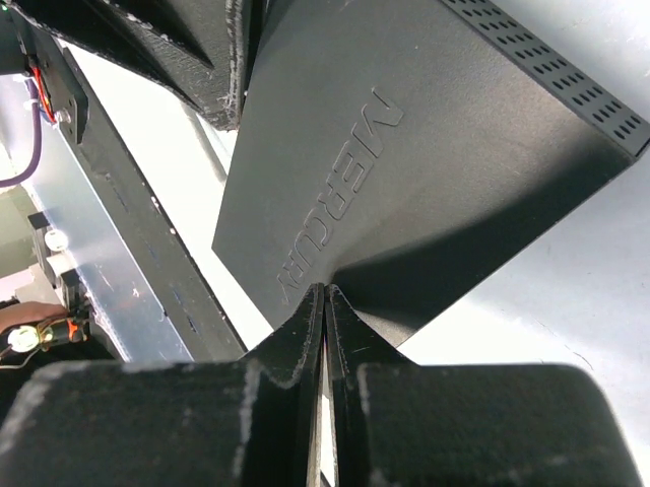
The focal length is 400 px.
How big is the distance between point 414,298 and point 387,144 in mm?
48

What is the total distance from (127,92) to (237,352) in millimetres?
206

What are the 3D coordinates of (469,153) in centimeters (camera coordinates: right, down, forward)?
(3.4, -2.2, 9.5)

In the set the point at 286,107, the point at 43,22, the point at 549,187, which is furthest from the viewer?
the point at 286,107

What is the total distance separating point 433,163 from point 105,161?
341mm

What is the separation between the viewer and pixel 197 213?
271 mm

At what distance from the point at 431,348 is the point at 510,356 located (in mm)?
34

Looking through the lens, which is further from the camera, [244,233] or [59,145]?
[59,145]

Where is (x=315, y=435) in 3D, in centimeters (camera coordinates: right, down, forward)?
(-0.2, 3.0, 6.3)

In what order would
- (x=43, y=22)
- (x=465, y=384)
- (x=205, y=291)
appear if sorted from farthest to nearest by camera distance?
(x=205, y=291) → (x=43, y=22) → (x=465, y=384)

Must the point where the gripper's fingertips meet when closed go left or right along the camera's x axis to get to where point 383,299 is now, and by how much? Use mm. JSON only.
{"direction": "right", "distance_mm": 19}

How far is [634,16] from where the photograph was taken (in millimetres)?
83

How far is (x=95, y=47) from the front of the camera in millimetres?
118

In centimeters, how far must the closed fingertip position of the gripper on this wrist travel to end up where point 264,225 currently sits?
4.2

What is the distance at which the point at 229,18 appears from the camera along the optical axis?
11.4 cm

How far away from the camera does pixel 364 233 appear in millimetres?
130

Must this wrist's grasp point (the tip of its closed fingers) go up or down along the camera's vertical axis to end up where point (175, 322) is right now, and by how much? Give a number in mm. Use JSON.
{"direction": "down", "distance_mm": 58}

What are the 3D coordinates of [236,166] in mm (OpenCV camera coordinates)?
(-40, -34, 171)

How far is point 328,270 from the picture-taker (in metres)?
0.15

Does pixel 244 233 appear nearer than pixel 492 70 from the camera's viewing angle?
No

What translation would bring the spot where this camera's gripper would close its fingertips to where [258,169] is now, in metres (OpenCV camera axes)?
(-0.027, -0.047, 0.010)

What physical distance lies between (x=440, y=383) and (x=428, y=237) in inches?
3.30

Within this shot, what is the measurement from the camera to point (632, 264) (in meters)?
0.10

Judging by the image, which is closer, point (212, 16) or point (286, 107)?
point (212, 16)

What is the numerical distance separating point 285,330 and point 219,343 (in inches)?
9.97

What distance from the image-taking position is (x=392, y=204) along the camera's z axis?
0.12 m

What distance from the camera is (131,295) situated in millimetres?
472
